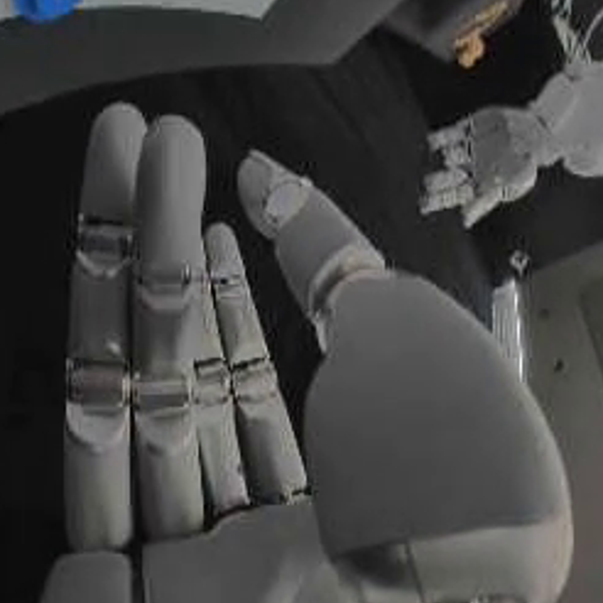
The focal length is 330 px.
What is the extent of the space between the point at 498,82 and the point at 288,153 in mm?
2187

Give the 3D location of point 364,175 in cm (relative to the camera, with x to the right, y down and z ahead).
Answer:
(24.2, -39.4, 124.0)

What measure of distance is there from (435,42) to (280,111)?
0.84 m

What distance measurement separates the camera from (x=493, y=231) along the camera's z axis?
2544 millimetres

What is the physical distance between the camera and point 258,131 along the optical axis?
847 millimetres

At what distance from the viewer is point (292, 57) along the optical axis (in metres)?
0.57

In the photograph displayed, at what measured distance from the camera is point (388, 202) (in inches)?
53.02

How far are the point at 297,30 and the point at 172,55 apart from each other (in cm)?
24.0

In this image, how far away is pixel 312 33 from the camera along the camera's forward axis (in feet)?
1.73

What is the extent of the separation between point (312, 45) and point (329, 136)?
22.14 inches

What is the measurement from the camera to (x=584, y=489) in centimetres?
126.3

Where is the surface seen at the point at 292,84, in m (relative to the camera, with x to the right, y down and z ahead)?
(-0.031, -0.591, 1.038)

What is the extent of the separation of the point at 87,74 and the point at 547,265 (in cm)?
312.7

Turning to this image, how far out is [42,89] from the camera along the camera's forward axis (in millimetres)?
233

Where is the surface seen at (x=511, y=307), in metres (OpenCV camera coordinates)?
(1.695, 0.034, 2.363)

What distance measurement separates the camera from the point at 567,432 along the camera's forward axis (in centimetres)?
150.8

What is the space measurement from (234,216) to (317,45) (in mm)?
335

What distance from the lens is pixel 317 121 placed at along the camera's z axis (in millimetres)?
1093
